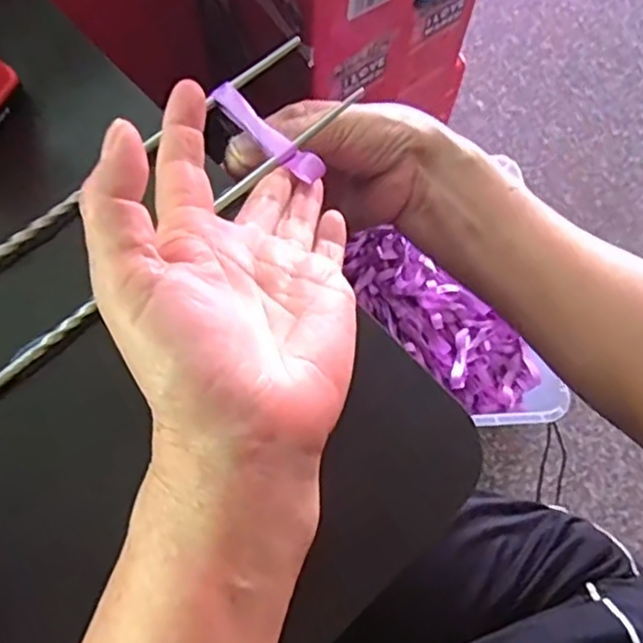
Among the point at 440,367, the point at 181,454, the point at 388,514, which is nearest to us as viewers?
the point at 181,454

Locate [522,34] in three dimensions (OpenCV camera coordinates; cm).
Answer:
(41.3, -58.8, 135.3)

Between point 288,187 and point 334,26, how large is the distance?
0.283 m

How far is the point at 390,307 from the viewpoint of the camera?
67.0cm

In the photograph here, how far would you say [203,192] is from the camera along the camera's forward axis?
0.865 ft

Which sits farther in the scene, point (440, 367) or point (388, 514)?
point (440, 367)

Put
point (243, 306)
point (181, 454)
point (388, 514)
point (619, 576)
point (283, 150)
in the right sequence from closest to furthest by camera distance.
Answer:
point (181, 454) < point (243, 306) < point (388, 514) < point (283, 150) < point (619, 576)

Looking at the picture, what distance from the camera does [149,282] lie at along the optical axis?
0.669ft

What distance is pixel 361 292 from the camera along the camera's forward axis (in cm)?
67.1

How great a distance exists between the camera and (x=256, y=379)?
208mm

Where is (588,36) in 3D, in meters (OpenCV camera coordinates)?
(0.551, -0.587, 1.359)

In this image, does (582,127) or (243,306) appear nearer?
(243,306)

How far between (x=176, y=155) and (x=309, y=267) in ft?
0.235

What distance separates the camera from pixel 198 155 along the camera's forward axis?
0.887 feet

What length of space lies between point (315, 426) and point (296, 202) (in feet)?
0.403

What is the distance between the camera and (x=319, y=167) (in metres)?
0.305

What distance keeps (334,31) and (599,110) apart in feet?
3.057

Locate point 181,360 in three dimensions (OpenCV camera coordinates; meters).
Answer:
(-0.042, 0.012, 0.198)

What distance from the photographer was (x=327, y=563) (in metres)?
0.259

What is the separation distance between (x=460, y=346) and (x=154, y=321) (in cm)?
49.7

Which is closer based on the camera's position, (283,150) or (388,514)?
(388,514)

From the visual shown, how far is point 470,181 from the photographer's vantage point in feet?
1.159
